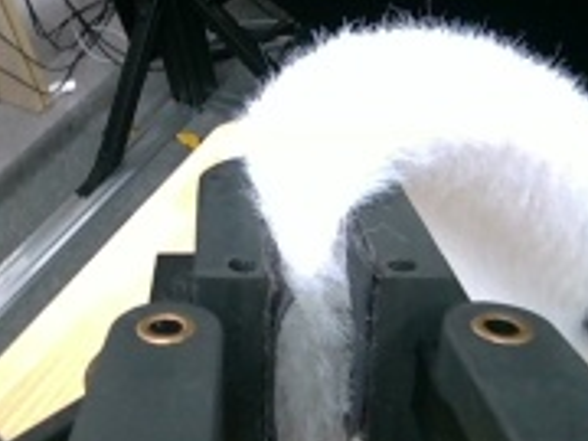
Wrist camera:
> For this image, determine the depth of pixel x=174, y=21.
approximately 1.42 m
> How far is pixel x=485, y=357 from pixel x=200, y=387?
approximately 0.03 m
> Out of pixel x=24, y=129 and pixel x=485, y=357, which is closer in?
pixel x=485, y=357
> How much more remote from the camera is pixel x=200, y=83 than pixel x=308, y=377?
approximately 1.47 m
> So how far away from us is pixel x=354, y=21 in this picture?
approximately 1.56 m
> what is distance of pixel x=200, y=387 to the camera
approximately 0.06 m
